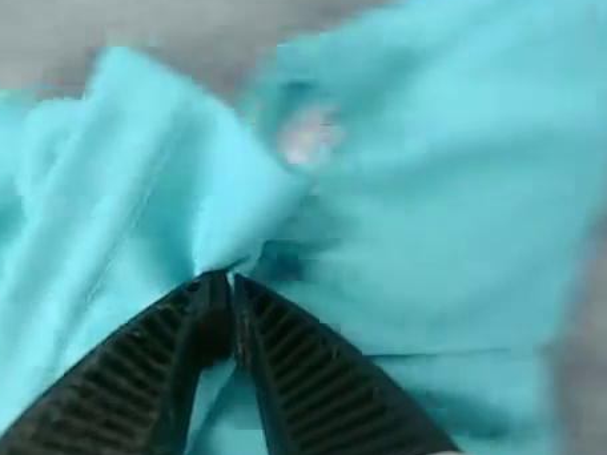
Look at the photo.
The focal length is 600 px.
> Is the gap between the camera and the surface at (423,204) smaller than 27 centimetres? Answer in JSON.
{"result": true}
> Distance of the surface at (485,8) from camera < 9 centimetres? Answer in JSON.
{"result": false}
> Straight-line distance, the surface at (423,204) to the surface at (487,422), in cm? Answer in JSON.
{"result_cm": 6}
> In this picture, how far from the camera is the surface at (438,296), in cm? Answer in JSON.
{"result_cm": 15}
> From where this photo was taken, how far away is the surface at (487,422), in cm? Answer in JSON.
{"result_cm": 15}
